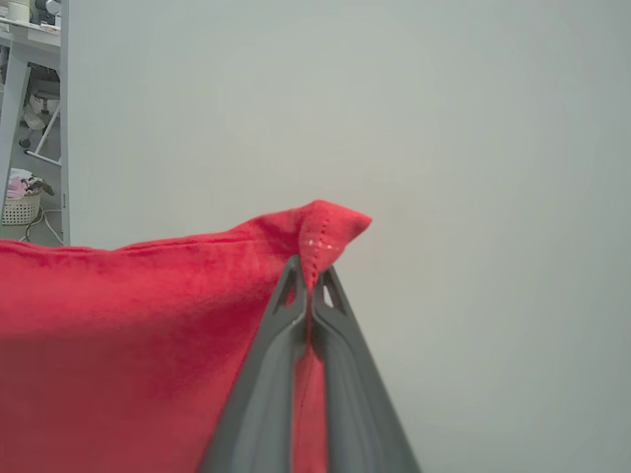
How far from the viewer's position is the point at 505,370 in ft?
1.402

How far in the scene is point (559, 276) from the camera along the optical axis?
38.1 cm

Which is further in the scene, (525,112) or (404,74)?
(404,74)

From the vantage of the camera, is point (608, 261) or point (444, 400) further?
point (444, 400)

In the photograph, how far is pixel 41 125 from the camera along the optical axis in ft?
7.516

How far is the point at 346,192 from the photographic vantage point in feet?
1.481

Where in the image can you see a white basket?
(6, 197)

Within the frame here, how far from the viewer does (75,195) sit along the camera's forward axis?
689mm

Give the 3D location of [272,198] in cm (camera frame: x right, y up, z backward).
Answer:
(-6.8, 6.0, -49.8)

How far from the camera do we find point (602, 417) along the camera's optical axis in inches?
15.64

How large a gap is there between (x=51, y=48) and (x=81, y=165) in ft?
1.107

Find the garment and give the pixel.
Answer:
(331, 230)

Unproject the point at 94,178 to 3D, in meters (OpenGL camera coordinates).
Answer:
(-0.466, 0.123, -0.648)

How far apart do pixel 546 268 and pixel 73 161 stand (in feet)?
2.827

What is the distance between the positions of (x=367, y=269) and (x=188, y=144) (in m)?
0.358

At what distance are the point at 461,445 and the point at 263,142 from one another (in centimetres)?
53.5

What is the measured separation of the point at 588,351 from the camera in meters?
0.385

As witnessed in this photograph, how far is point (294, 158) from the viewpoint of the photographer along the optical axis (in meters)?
0.470

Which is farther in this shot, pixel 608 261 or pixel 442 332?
pixel 442 332
